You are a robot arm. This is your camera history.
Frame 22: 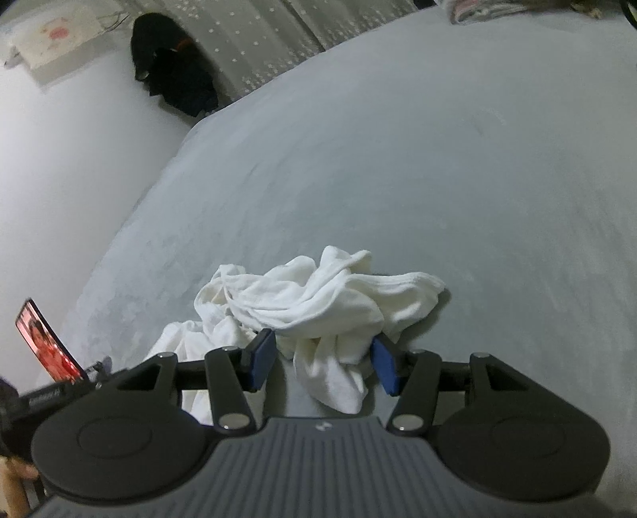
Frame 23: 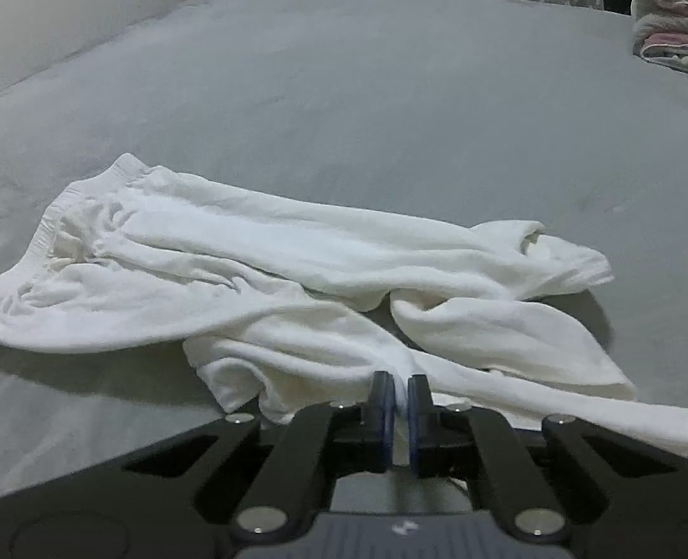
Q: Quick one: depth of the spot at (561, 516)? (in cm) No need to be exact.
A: about 6 cm
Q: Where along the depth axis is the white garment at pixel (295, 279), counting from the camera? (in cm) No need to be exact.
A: about 23 cm
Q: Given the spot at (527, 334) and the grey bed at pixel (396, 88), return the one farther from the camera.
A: the grey bed at pixel (396, 88)
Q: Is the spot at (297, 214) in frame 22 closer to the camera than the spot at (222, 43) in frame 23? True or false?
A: true
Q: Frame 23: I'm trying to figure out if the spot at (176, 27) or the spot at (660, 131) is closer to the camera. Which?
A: the spot at (660, 131)
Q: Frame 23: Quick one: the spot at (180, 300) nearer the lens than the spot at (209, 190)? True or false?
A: true
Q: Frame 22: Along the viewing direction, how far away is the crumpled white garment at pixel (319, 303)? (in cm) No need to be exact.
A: about 15 cm
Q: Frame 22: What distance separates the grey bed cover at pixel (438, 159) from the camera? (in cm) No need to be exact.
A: about 27 cm
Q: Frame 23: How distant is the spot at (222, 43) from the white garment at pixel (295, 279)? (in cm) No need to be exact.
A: about 81 cm
